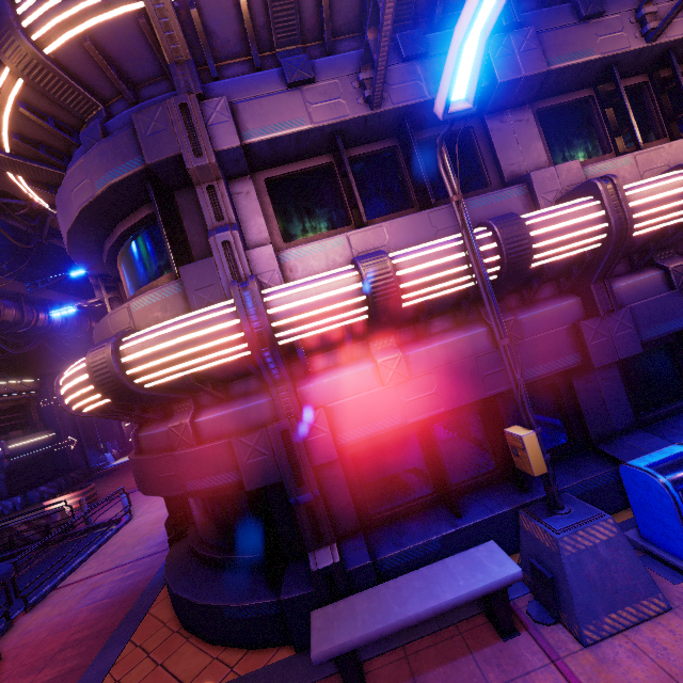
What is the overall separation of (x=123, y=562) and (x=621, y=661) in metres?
10.8

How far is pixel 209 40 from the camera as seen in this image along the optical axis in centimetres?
495

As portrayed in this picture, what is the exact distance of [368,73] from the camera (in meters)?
5.14

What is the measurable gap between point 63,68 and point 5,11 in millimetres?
688

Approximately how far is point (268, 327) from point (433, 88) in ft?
15.3

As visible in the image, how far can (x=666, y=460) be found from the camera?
14.1ft

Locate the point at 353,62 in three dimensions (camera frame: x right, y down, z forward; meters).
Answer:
(0.19, -4.31, 5.28)

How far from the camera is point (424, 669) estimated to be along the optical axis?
12.6 feet

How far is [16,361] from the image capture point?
28.0m

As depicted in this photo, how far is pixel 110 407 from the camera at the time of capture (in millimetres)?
4980

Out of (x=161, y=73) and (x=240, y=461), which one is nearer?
(x=240, y=461)

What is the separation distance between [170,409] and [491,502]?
530 centimetres

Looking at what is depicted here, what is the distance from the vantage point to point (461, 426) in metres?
5.87

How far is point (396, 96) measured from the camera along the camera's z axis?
5.32 meters

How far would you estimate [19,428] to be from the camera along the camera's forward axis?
2677 cm

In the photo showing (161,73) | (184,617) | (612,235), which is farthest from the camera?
(184,617)

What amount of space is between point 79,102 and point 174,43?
1.83 metres

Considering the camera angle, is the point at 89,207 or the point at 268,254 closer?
the point at 268,254

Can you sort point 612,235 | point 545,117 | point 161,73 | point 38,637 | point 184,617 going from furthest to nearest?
point 38,637, point 545,117, point 184,617, point 161,73, point 612,235

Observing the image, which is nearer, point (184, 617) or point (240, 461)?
point (240, 461)

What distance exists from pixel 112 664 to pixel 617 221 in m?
9.98

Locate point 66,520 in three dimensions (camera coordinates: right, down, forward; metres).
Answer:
(-11.68, 7.60, 14.52)

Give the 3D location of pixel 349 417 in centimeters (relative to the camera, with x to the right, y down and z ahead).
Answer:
(12, 112, 500)
